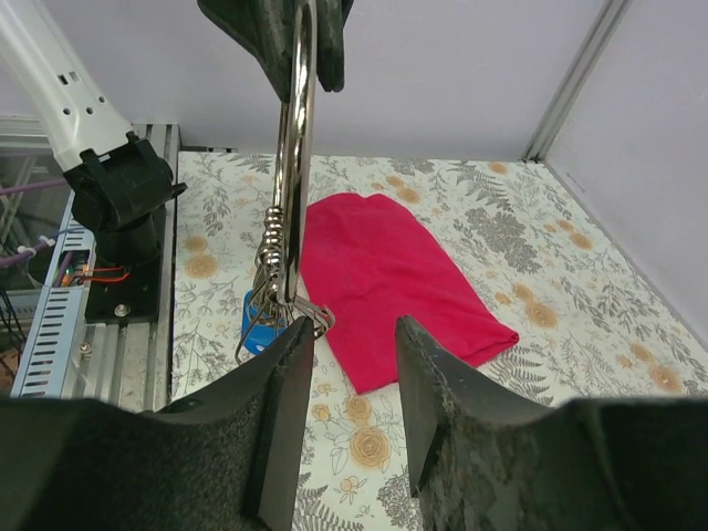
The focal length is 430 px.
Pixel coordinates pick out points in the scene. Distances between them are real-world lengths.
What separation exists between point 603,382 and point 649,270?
0.29 metres

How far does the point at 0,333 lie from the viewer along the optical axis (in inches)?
17.09

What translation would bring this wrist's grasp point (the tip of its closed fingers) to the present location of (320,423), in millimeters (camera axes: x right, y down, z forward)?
(-36, 131, 275)

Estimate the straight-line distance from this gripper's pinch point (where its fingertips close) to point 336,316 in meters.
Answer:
0.35

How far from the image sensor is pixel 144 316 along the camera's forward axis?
458 mm

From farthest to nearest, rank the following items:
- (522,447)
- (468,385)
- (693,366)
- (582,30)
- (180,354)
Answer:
1. (582,30)
2. (693,366)
3. (180,354)
4. (468,385)
5. (522,447)

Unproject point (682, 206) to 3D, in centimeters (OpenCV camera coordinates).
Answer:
(50.0, -9.9, 66.0)

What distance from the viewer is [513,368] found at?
1.696 ft

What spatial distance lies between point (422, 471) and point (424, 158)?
772 millimetres

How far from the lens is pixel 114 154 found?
405 millimetres

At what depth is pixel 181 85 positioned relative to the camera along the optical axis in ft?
2.24

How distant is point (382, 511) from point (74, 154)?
1.378 feet

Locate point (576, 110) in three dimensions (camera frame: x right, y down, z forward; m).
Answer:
(0.429, -0.314, 0.840)

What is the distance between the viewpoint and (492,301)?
589 millimetres

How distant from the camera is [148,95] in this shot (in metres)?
0.68

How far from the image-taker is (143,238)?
18.86 inches

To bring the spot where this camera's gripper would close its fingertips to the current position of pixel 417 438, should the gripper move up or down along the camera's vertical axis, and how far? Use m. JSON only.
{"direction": "down", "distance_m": 0.019}

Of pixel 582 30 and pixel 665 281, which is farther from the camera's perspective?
pixel 582 30

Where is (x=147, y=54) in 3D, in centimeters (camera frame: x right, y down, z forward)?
(-31.4, -32.2, 63.9)

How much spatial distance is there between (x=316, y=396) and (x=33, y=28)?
410 millimetres

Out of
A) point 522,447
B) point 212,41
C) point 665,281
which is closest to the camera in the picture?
point 522,447

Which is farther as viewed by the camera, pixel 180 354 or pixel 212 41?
pixel 212 41

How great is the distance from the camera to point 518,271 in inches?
25.29

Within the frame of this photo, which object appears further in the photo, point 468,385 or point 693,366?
point 693,366

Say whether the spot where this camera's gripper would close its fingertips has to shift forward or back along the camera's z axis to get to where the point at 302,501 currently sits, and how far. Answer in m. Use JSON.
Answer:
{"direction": "forward", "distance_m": 0.224}

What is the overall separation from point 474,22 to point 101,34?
1.875 feet

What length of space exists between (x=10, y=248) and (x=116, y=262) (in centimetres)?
13.5
